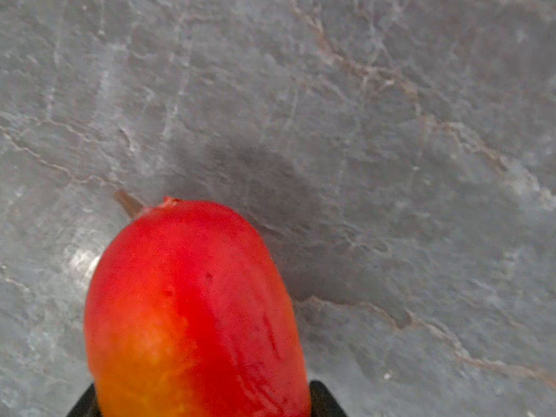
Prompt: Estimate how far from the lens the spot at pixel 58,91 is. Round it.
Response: approx. 9 cm

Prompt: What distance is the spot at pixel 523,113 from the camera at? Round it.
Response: approx. 11 cm

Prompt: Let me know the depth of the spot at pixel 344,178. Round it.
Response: approx. 11 cm

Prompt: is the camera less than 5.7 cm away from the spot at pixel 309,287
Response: no

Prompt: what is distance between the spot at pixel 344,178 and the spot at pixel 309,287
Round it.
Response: approx. 3 cm

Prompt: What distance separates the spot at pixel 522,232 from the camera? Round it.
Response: approx. 12 cm

